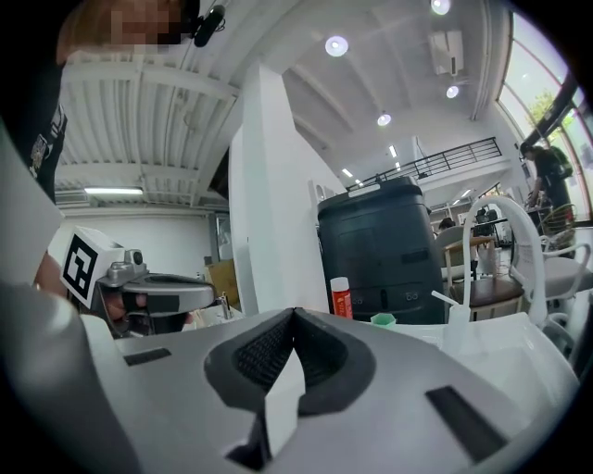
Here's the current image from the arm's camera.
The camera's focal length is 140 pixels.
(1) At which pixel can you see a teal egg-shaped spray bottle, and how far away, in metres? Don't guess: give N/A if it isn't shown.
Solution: N/A
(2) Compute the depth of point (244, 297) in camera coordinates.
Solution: 1.222 m
